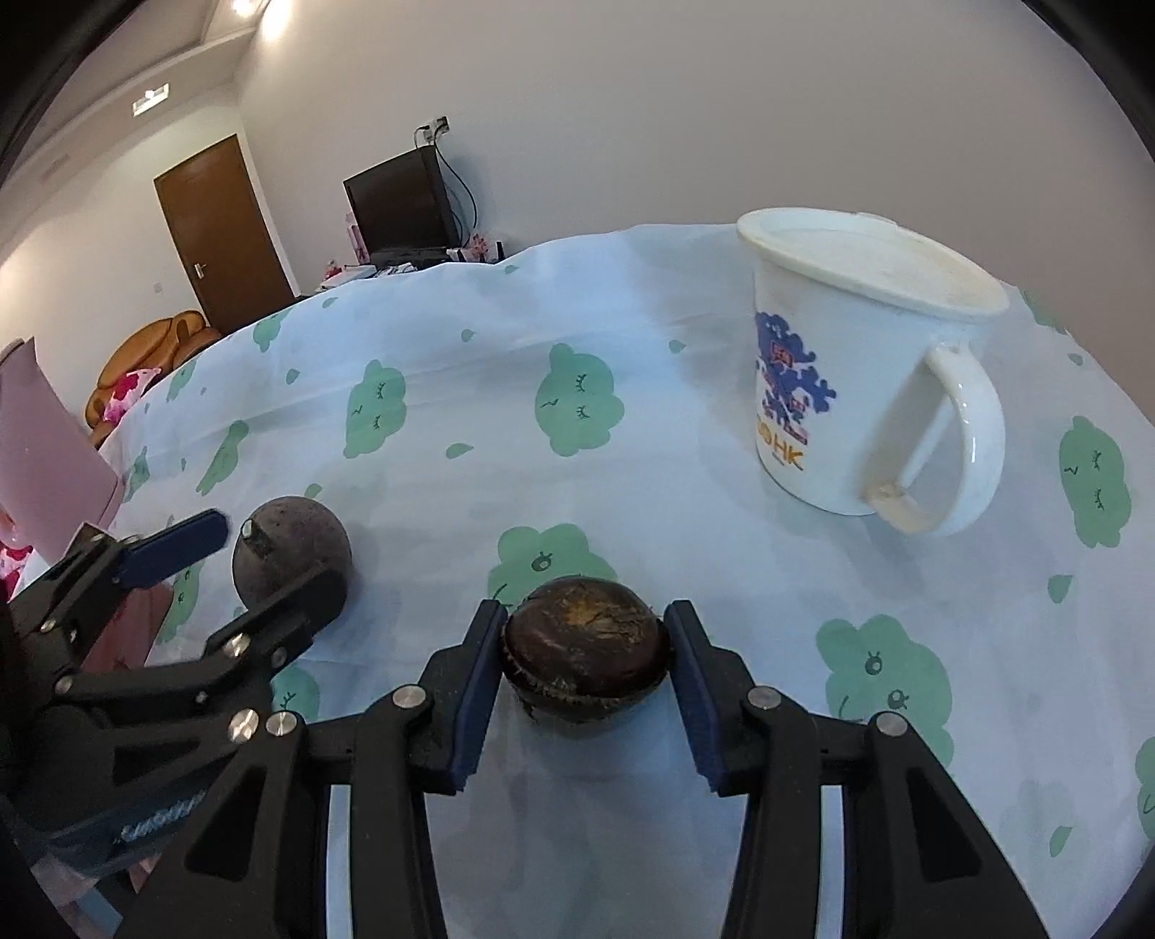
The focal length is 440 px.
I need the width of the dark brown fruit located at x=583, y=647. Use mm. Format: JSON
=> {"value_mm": 39}
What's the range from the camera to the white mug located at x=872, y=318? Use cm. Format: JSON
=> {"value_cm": 9.0}
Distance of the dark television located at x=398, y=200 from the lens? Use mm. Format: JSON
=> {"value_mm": 1381}
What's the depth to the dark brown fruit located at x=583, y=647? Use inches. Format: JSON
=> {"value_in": 3.9}
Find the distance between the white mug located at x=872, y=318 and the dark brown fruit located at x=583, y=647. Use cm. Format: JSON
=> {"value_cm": 11.1}
